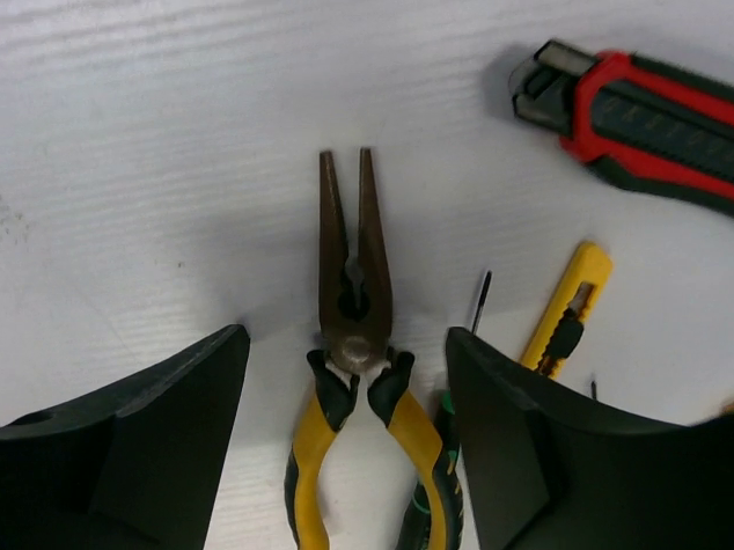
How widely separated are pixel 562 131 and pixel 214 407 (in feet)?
0.373

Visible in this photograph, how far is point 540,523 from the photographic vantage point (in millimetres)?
71

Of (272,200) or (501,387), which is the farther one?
(272,200)

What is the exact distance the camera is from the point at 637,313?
15.8 centimetres

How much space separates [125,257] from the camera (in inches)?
5.13

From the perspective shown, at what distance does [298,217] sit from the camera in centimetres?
13.1

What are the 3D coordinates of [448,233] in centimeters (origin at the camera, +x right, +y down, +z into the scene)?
(2.5, -1.3, 13.8)

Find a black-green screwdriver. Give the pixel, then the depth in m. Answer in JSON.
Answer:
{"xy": [416, 528], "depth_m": 0.177}

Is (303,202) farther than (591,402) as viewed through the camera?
Yes

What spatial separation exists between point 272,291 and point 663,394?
15.6 cm

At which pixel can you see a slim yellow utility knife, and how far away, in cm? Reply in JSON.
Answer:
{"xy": [570, 312], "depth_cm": 15.2}

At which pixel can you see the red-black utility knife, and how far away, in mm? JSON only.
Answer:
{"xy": [645, 114], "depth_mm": 114}

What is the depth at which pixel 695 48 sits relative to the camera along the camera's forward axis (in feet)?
0.402

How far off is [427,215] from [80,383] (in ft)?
0.412

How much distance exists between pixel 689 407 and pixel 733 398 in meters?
0.018

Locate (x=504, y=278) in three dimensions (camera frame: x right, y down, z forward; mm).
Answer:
(44, 1, 146)

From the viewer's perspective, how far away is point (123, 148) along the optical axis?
118mm

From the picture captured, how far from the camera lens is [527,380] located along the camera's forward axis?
3.74 inches

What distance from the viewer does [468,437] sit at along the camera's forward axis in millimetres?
115

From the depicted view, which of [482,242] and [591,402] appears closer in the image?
[591,402]
